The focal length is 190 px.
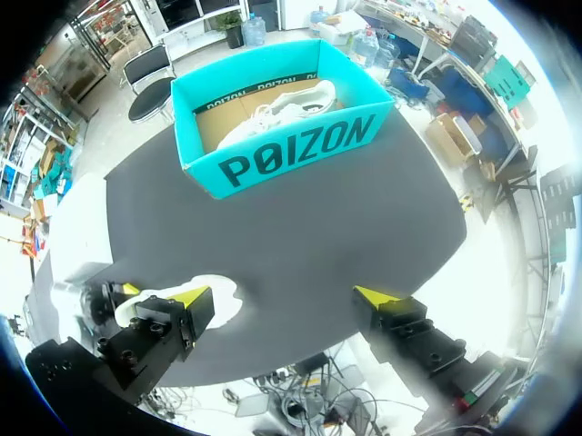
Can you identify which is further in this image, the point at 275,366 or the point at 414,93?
the point at 414,93

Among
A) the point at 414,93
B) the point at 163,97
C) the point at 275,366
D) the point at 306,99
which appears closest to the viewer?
the point at 275,366

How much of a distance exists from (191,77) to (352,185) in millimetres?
462

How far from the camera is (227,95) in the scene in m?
0.435

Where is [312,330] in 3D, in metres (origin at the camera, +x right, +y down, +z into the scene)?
(0.056, 0.226, 0.346)

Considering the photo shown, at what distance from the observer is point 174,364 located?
0.323 metres

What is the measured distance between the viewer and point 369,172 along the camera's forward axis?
41.2 cm

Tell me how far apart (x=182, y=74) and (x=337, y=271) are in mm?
2555

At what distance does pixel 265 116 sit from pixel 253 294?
35.0 centimetres

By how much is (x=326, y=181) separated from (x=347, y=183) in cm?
5.0

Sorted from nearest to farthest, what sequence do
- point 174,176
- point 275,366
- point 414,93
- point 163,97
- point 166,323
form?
1. point 166,323
2. point 275,366
3. point 174,176
4. point 163,97
5. point 414,93

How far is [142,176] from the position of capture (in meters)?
0.427

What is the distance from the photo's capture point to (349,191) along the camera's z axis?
1.325 ft

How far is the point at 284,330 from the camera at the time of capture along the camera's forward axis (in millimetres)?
348

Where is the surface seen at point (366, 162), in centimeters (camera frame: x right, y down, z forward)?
(19.4, -14.0, 41.8)

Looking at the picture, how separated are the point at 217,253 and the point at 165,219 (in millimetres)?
164

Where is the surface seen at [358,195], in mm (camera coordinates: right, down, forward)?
(162, -54, 401)

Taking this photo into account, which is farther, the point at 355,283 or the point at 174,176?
the point at 174,176

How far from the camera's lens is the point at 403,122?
445 mm

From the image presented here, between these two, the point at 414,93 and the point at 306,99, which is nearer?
the point at 306,99

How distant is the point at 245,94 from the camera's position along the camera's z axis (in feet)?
1.502

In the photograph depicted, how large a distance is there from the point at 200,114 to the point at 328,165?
38.0 cm

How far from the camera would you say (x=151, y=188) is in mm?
418
